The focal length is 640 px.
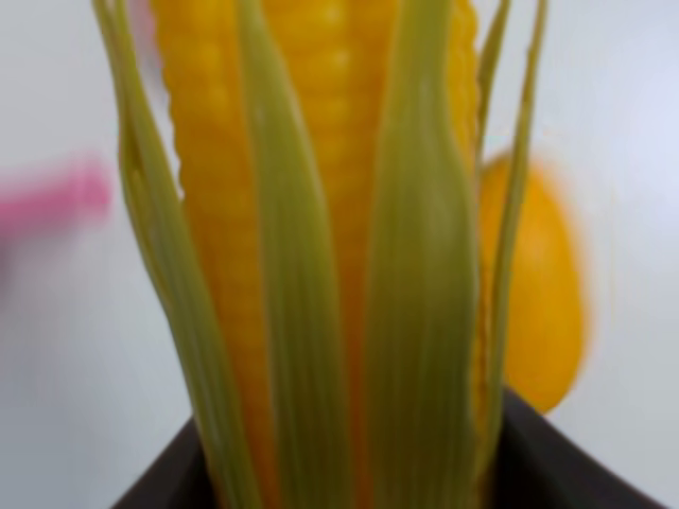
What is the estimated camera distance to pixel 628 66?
328 millimetres

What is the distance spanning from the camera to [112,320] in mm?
352

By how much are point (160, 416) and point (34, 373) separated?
0.240ft

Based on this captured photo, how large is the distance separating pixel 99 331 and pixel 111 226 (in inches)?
2.26

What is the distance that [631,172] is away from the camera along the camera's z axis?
1.077 feet

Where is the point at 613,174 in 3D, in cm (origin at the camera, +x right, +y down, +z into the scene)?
(13.9, -3.9, 32.9)

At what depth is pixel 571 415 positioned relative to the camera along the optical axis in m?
0.333

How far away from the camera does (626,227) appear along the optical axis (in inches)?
12.94

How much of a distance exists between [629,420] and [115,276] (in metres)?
0.279

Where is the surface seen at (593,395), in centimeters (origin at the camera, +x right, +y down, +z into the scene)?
(13.0, 7.4, 33.2)

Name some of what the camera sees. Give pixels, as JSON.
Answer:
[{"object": "corn cob", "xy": [340, 212]}]

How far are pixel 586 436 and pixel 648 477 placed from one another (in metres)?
0.037

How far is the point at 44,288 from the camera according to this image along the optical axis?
353 millimetres

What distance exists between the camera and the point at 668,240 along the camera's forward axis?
0.327 meters

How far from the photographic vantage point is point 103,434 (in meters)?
0.354
